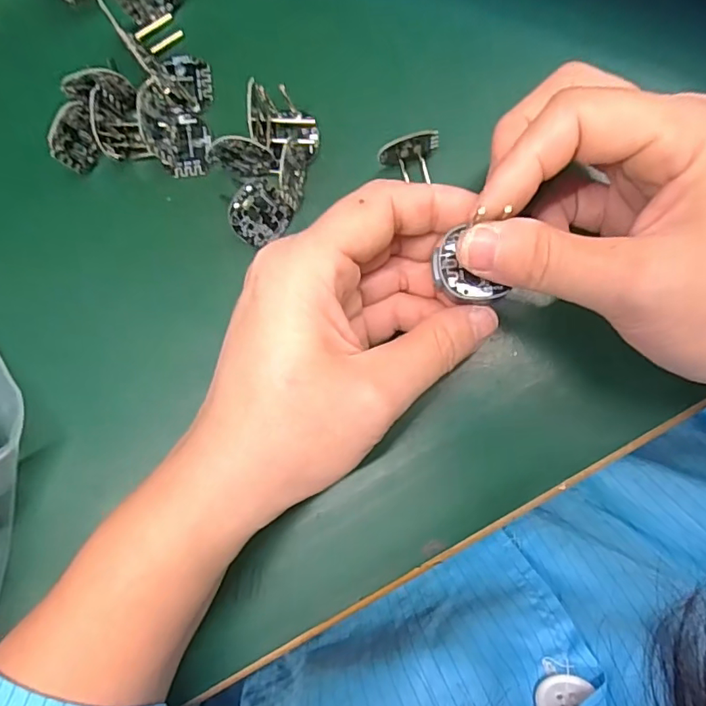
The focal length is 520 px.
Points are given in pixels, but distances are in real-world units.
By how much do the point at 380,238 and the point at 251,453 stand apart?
0.247ft

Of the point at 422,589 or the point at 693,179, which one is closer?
the point at 693,179

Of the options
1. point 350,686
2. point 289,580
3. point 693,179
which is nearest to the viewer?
point 693,179

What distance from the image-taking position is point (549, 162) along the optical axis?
15.4cm

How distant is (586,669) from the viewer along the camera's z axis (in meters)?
0.153

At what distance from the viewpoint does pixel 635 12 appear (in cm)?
20.6

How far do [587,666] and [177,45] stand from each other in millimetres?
282

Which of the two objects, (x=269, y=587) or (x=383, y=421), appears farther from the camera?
(x=269, y=587)

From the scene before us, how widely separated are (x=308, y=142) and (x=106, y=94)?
7.6 cm

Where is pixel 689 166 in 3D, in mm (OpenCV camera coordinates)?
(92, -50, 140)

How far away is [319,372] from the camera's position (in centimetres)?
15.2

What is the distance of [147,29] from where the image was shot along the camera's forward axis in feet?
0.777

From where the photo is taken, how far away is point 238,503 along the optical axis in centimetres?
15.6

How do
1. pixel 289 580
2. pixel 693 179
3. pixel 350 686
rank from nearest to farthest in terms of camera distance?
pixel 693 179 < pixel 350 686 < pixel 289 580

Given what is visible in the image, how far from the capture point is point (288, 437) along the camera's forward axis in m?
0.151

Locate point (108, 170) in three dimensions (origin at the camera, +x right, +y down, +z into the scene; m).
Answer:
(-0.098, -0.072, 0.241)

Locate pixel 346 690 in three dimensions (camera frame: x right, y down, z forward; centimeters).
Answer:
(-0.2, 11.9, 16.9)

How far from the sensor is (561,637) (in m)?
0.165

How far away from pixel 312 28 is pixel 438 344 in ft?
0.494

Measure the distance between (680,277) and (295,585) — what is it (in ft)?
0.601

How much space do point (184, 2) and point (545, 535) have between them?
0.267 metres

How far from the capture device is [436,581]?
0.225 meters
